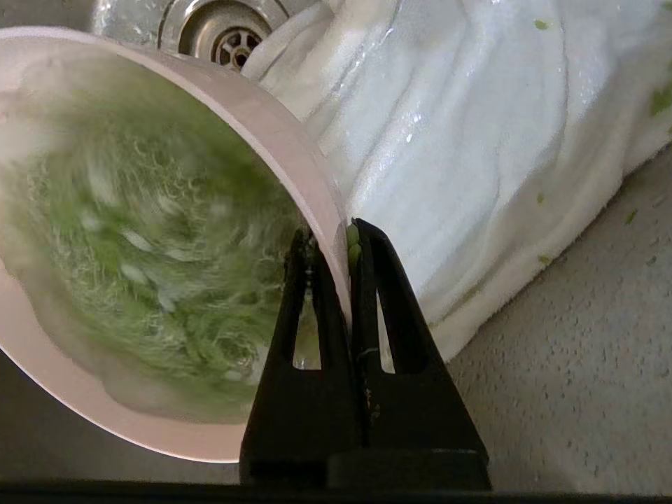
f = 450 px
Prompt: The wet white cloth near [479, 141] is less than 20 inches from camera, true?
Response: yep

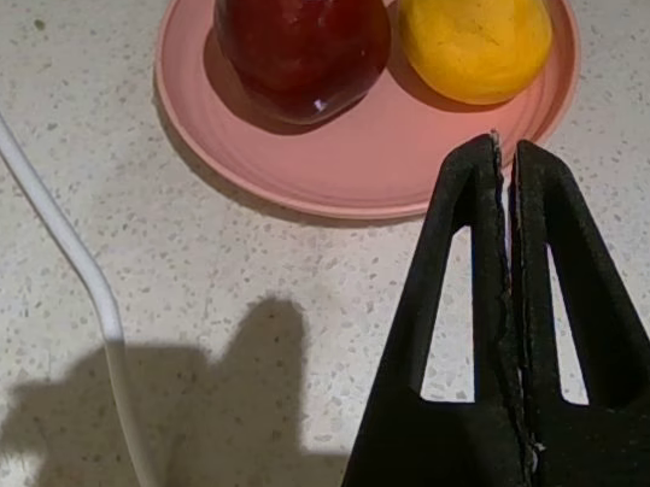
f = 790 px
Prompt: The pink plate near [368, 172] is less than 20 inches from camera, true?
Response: yep

